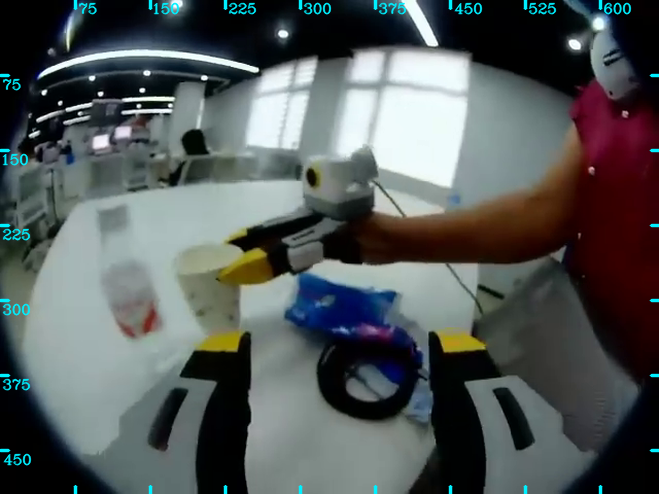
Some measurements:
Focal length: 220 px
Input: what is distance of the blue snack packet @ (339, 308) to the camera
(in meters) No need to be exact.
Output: roughly 0.26 m
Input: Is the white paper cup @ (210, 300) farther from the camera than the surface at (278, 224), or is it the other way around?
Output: the surface at (278, 224)
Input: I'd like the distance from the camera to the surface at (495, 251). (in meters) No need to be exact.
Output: roughly 0.23 m
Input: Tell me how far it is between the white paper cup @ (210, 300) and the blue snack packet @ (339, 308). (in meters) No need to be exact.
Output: roughly 0.15 m
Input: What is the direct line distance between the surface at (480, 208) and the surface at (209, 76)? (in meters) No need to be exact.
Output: roughly 5.90 m
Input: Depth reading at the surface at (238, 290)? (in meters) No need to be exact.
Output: roughly 0.20 m
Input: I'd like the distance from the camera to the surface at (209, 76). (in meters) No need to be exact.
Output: roughly 3.34 m
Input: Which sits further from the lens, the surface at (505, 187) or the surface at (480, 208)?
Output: the surface at (505, 187)
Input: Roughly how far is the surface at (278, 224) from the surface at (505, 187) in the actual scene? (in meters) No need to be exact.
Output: roughly 2.47 m
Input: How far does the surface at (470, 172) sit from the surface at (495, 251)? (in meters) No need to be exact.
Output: roughly 2.28 m
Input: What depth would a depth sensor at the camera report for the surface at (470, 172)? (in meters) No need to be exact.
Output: roughly 1.99 m
